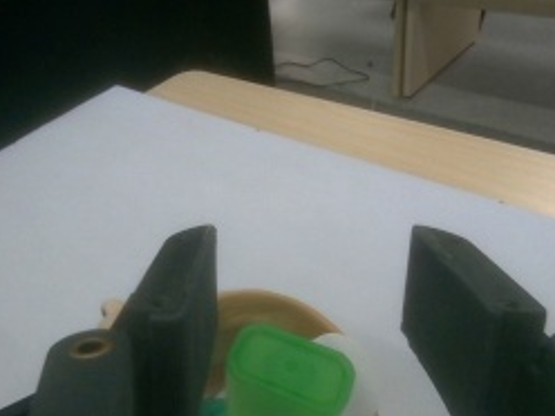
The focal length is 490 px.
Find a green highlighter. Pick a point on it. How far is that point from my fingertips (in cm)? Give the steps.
Where the fingertips would meet: at (305, 259), depth ~ 11.2 cm
Green highlighter: at (289, 374), depth ~ 9.3 cm
Forward = object depth - fingertip depth = 9.3 - 11.2 = -1.9 cm
Right of the fingertips ~ -0.5 cm
Down from the fingertips ~ 2.1 cm
Total distance = sqrt(forward**2 + right**2 + down**2) = sqrt((-1.9)**2 + (-0.5)**2 + 2.1**2) = 2.9 cm
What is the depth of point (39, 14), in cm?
79.4
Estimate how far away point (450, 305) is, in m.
0.081
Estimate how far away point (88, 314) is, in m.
0.281
